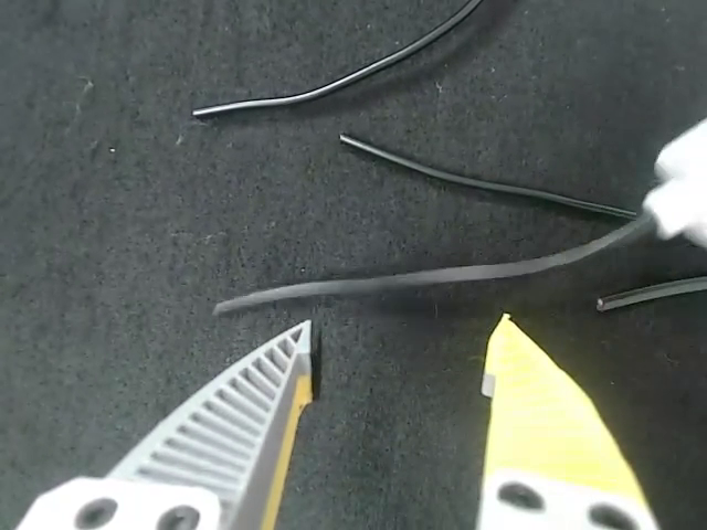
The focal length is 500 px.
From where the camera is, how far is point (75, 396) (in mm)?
170

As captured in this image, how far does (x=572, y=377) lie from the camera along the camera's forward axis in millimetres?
167

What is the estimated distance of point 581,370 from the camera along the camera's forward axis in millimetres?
167

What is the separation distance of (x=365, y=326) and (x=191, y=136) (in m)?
0.086

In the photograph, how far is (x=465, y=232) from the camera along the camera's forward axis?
6.59 inches

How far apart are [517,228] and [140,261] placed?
12.6 cm

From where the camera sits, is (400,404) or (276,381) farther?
(400,404)

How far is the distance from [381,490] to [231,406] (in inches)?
3.66

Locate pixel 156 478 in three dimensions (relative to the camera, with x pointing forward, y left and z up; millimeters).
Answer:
(80, 30, -35)

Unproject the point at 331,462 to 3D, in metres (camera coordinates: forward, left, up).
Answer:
(0.169, 0.003, -0.068)

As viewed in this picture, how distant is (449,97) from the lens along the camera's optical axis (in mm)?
167

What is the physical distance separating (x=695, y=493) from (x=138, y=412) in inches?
7.45

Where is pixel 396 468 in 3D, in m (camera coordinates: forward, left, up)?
(0.168, -0.018, -0.070)

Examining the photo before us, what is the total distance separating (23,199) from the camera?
17.0cm

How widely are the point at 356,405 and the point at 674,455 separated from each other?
107 mm

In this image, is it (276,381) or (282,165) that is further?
(282,165)

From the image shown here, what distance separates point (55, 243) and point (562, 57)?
180 millimetres

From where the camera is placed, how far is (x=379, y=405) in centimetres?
16.8

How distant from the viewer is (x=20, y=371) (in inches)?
6.72

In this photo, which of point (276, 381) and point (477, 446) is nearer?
point (276, 381)

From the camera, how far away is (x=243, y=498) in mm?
76
